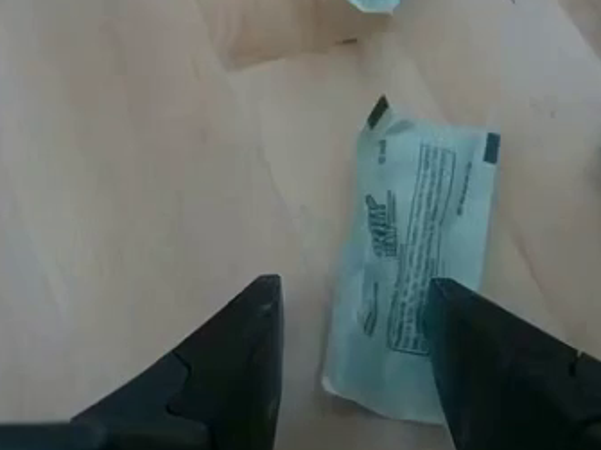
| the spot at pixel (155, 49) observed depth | 133 mm |
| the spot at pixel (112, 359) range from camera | 106 mm |
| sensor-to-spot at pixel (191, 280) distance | 113 mm |
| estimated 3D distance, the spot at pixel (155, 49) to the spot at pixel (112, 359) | 70 mm |
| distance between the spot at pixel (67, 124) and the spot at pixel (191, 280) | 45 mm |
